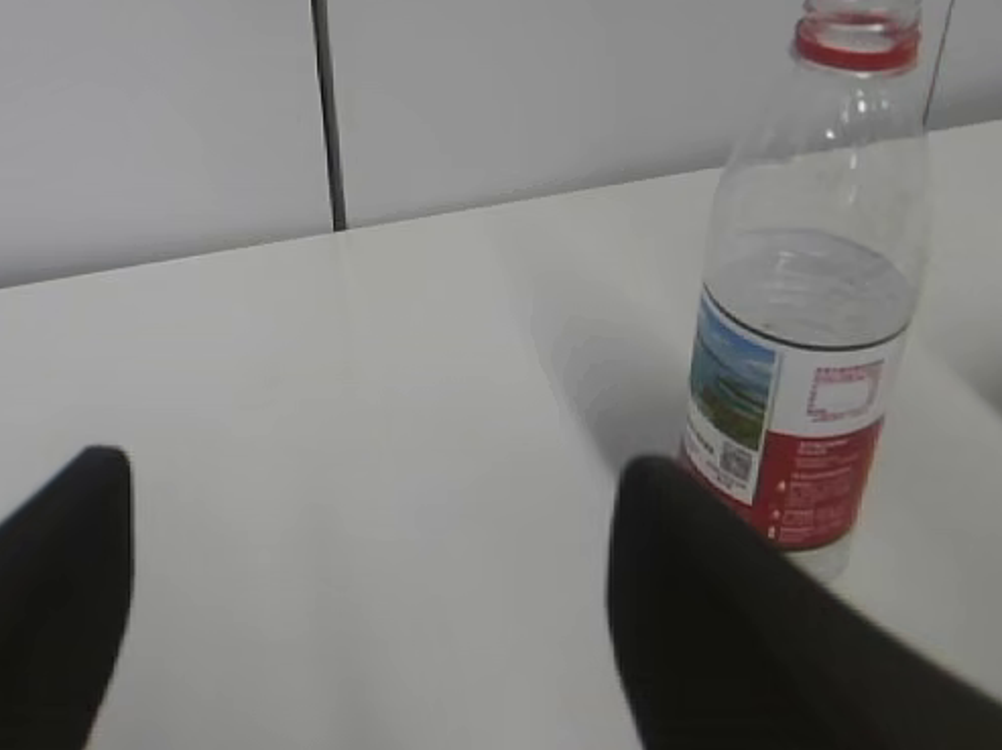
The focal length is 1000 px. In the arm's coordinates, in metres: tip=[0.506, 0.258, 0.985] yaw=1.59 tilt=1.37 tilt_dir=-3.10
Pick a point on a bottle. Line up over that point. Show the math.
Bottle: pixel (811, 269)
Spot straight below the gripper: below the picture
Error right in the picture ≈ 0.117 m
Error up in the picture ≈ 0.155 m
Picture right, in the arm's axes = (cos(yaw), sin(yaw)) = (cos(1.59), sin(1.59)) = (-0.019, 1.000)
Picture up, in the arm's axes = (-sin(yaw), cos(yaw)) = (-1.000, -0.019)
Move = error right · picture right + error up · picture up = 0.117 · (-0.019, 1.000) + 0.155 · (-1.000, -0.019) = (-0.157, 0.114) m
Target = tip + move = (0.506, 0.258) + (-0.157, 0.114) = (0.349, 0.372) m
Length of the move = √((-0.157)² + 0.114²) = 0.194 m
Lined up to begin with (within 0.02 m)? 0.194 ≥ 0.02, so no
